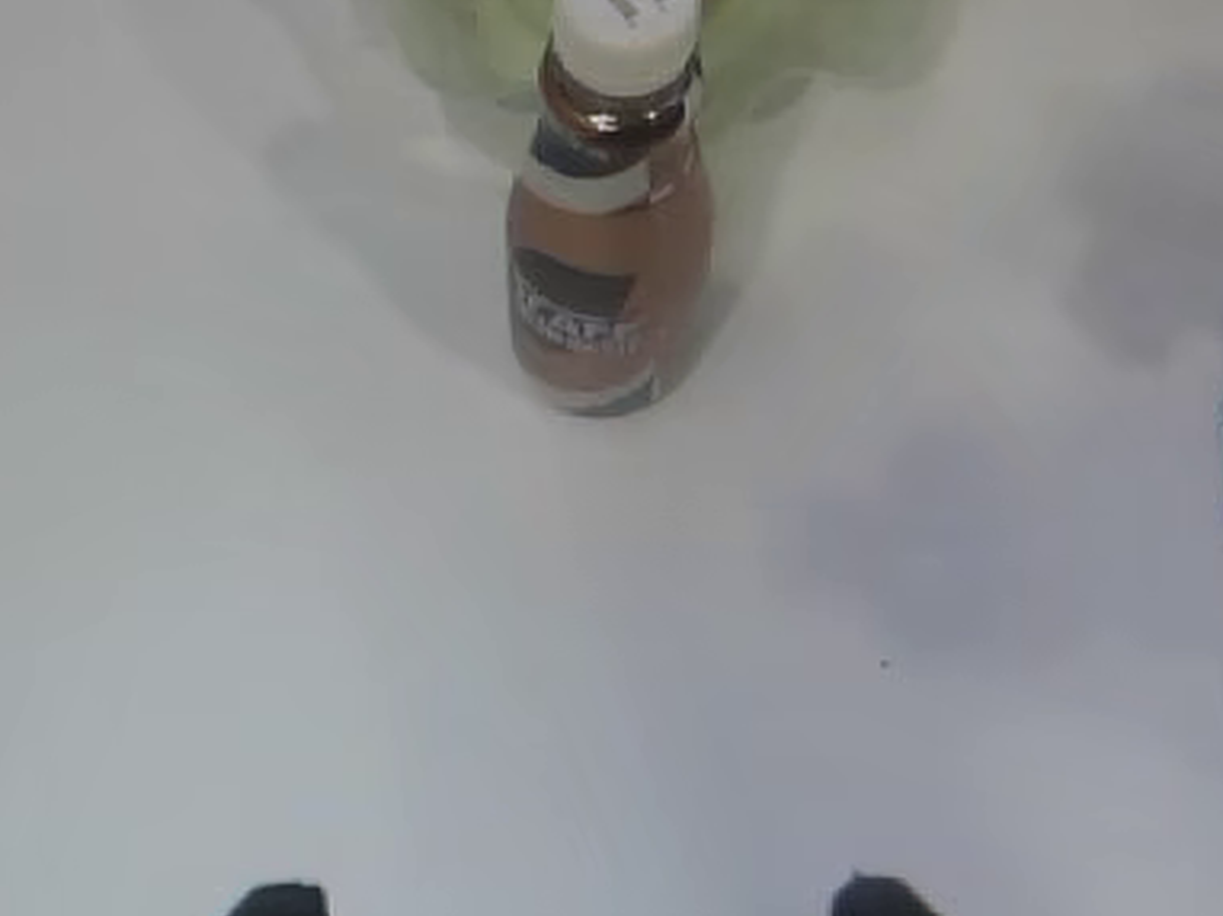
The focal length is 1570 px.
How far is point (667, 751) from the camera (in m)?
0.46
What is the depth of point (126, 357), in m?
0.50
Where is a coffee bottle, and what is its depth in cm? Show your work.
Position in the image: (606, 216)
Edges: (520, 174), (702, 174)
Apparent span = 702 - 520 = 182 px
True span ≈ 4.6 cm
Depth = focal length × true span / apparent span = 1570 × 4.6 / 182 = 39.7 cm
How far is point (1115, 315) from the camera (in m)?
0.50
